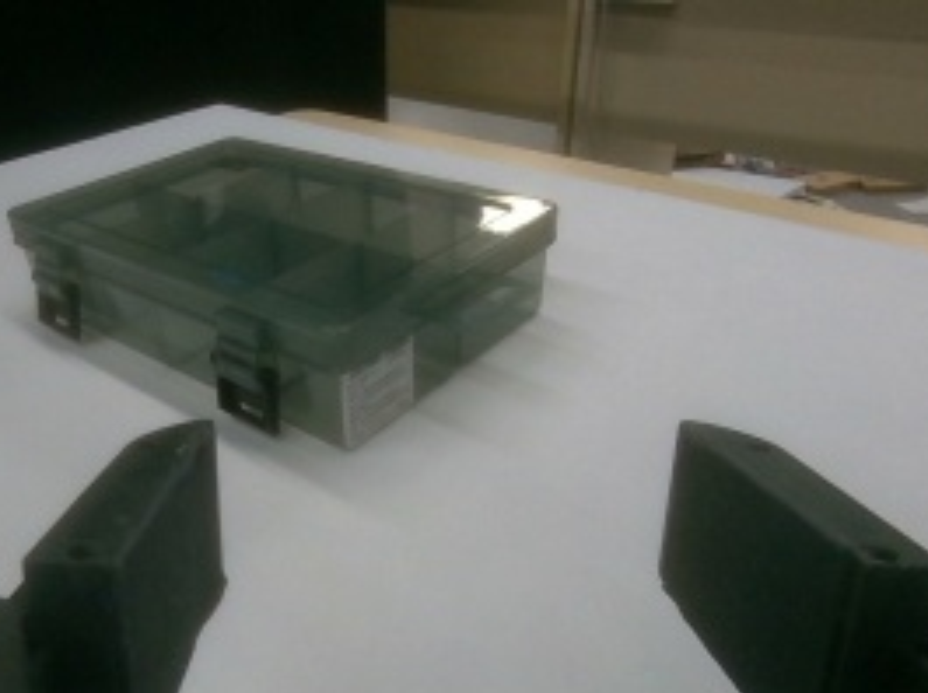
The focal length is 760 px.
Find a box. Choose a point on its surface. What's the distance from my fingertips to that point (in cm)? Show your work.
Where the fingertips would meet: at (437, 465), depth ~ 11.2 cm
Box: at (285, 278), depth ~ 26.2 cm
Ahead = object depth - fingertip depth = 26.2 - 11.2 = 15.0 cm
Right of the fingertips ~ -4.0 cm
Down from the fingertips ~ -5.5 cm
Straight-line distance = sqrt(ahead**2 + right**2 + down**2) = sqrt(15.0**2 + (-4.0)**2 + (-5.5)**2) = 16.5 cm
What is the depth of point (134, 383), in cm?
29.6
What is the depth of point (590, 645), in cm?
18.6
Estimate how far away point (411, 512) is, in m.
0.228
